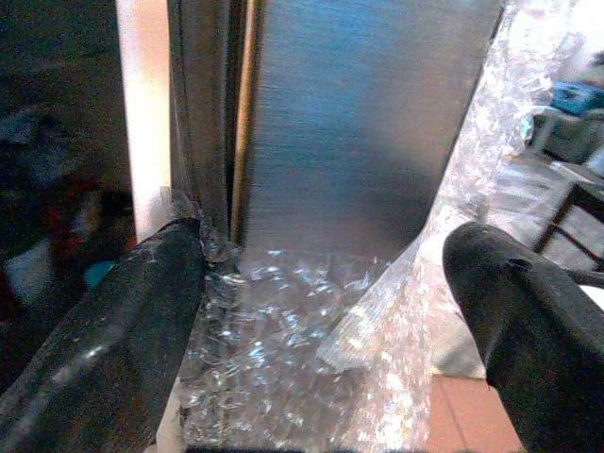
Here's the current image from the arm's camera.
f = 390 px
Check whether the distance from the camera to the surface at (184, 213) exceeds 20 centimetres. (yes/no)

No

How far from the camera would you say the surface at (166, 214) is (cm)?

9.8 centimetres

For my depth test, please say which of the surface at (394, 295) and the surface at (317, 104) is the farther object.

The surface at (394, 295)

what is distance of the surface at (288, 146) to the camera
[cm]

8.2 centimetres

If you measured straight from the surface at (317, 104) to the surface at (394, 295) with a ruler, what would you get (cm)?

5.9 centimetres

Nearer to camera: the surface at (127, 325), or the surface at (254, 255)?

The surface at (127, 325)

